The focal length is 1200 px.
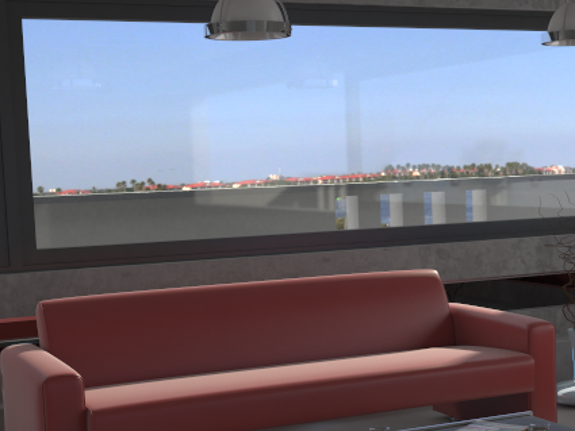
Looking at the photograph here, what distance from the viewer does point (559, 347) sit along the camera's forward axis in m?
7.61

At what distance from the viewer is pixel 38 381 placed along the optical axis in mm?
5110

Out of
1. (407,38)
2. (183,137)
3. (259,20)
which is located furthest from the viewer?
(407,38)

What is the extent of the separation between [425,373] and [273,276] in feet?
5.68

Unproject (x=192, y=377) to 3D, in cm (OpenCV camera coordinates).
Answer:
(-45, 78, 577)

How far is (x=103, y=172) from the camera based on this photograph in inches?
273

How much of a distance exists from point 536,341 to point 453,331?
0.75m

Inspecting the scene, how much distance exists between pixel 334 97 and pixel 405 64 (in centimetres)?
54

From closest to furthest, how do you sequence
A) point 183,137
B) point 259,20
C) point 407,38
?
point 259,20
point 183,137
point 407,38

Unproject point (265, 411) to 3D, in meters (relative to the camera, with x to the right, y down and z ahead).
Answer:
(-0.10, 0.88, 5.35)

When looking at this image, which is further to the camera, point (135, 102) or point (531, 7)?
point (531, 7)

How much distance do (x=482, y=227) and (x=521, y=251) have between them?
310 millimetres

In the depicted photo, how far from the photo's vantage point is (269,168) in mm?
7318

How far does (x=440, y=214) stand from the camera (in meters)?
7.78

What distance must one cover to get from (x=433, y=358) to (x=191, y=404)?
1322 mm

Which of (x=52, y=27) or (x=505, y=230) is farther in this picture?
(x=505, y=230)

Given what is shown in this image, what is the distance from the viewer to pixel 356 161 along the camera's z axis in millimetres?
7535

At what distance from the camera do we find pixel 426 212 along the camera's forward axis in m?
7.74

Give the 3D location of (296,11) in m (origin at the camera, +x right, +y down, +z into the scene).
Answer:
(0.06, -1.22, 7.30)

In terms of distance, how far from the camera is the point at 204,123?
7.16 m

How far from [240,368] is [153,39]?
206 cm

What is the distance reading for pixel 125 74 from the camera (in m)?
6.97

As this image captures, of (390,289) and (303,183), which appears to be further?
(303,183)
